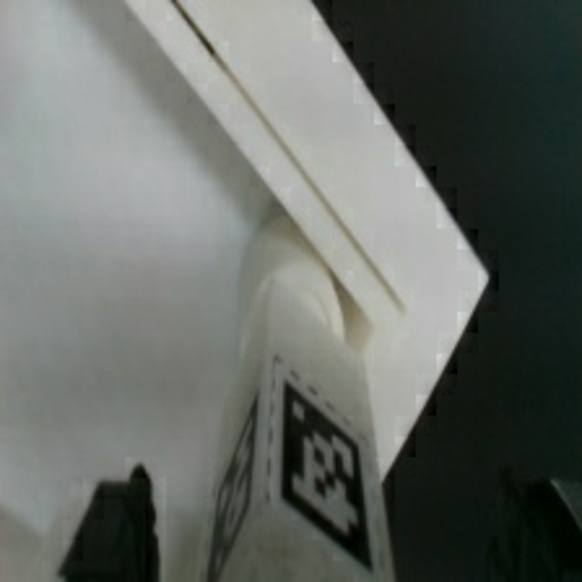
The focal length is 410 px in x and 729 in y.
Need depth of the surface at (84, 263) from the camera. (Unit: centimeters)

13.9 cm

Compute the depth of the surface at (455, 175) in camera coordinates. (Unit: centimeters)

15.4 cm

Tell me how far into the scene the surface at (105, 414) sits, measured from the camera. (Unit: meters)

0.153 m

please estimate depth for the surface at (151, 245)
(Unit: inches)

5.6 in

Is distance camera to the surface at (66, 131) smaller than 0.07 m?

no

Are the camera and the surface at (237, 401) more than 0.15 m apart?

no

